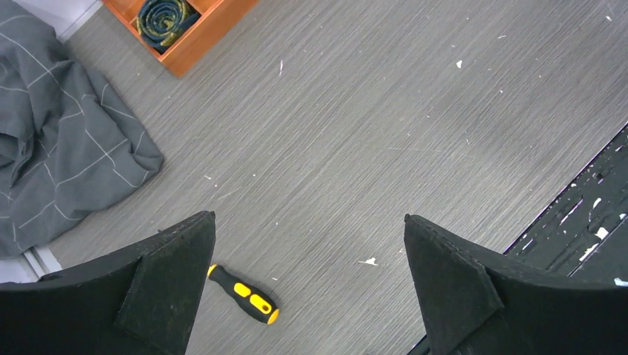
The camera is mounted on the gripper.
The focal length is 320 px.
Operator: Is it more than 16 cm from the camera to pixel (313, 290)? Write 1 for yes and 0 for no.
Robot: 1
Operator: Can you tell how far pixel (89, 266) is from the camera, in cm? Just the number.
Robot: 8.3
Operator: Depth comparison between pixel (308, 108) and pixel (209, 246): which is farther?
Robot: pixel (308, 108)
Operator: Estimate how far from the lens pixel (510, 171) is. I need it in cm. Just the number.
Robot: 38.0
